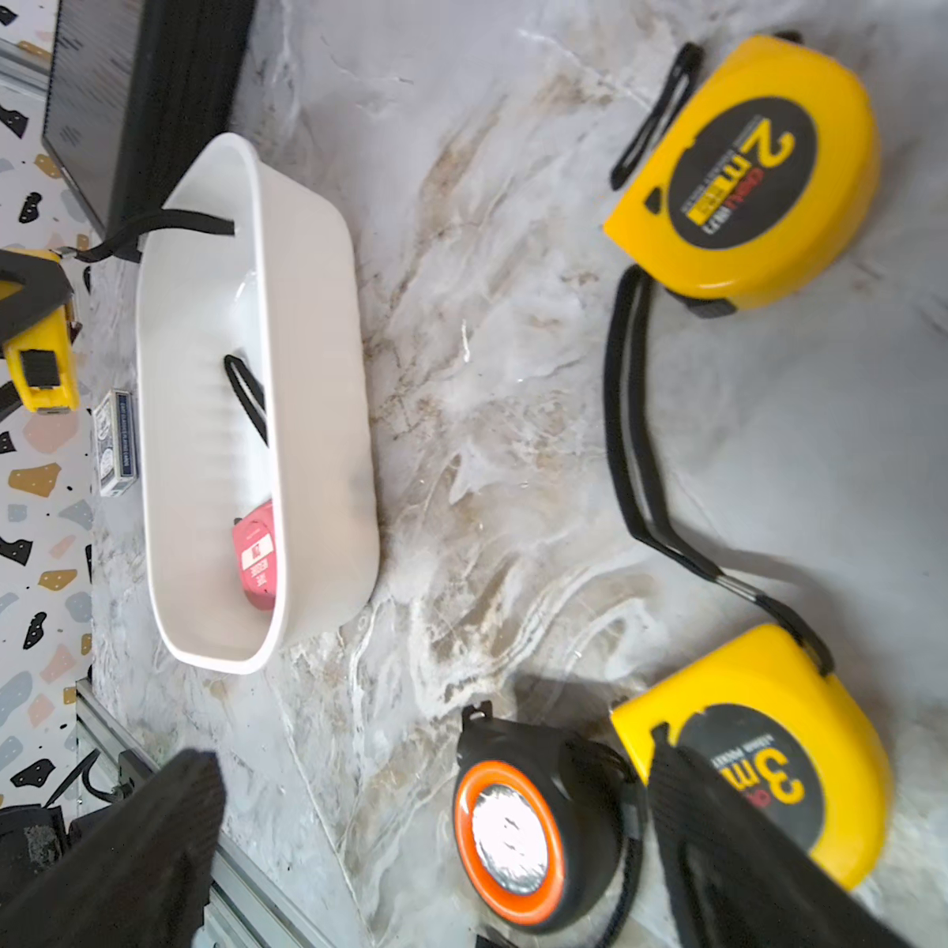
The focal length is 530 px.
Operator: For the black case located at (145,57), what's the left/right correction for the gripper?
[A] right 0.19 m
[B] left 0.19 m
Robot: [B] left 0.19 m
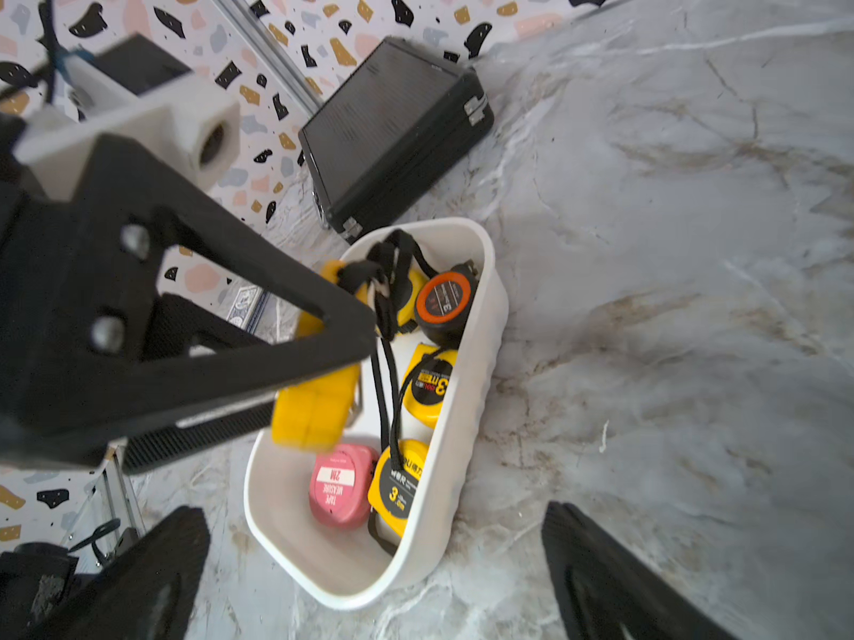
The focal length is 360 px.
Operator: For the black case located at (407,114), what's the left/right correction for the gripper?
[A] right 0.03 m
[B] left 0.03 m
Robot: [A] right 0.03 m
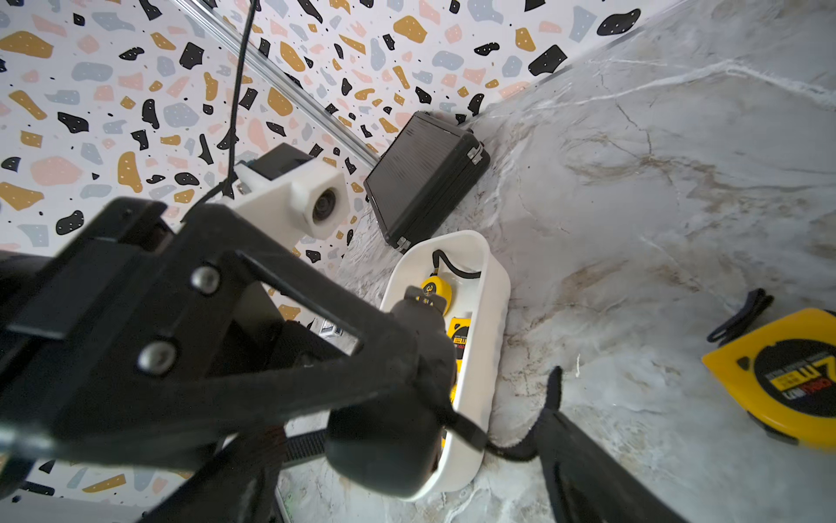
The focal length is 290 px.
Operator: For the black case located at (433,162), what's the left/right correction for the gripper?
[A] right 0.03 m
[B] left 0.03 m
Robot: [A] right 0.03 m
